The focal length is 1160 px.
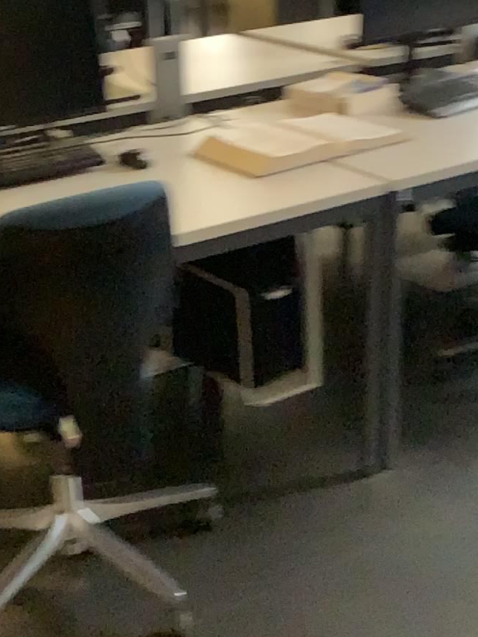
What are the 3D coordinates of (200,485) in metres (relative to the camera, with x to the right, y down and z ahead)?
(-0.09, 0.37, 2.55)

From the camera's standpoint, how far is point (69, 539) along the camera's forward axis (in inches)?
94.4

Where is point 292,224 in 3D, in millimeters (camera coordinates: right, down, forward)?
(108, -190, 2344)

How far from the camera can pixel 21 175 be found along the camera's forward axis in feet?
8.80

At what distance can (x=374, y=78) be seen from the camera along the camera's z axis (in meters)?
3.57

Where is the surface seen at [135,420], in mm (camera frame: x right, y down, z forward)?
(-200, 195, 2224)

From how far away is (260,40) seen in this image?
3998 mm

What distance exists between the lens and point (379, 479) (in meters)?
2.77

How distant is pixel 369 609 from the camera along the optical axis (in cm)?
232

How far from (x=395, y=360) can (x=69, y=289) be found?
145 centimetres

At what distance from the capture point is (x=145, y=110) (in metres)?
3.16

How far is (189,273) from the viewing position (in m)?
2.84

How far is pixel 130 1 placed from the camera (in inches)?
138
